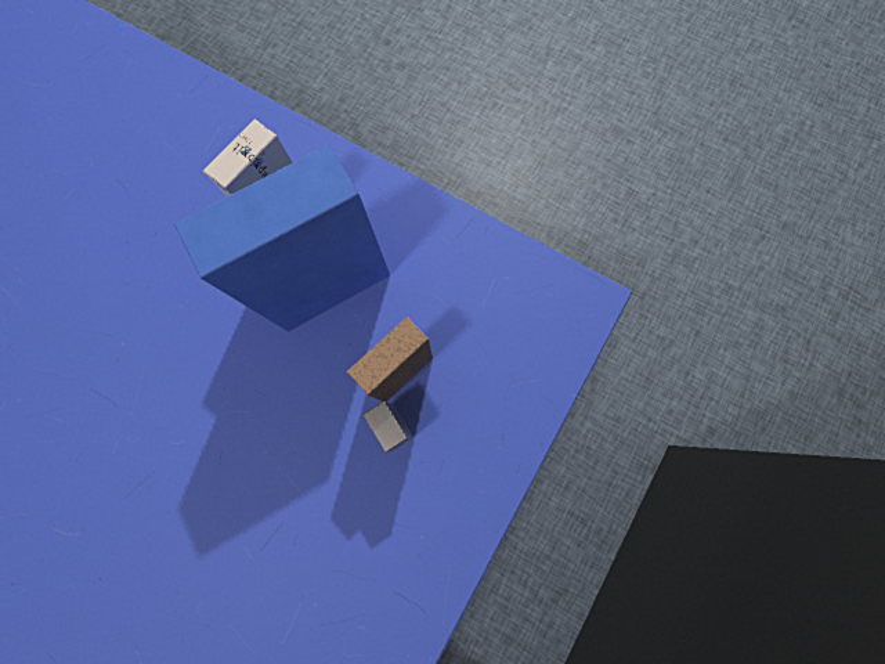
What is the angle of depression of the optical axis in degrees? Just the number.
78
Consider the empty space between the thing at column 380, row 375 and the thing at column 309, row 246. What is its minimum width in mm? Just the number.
73
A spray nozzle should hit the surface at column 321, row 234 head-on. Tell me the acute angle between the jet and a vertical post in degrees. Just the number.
90
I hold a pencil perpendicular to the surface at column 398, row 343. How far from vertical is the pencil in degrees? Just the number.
0
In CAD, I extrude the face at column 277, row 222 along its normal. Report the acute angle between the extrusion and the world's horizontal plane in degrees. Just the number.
90
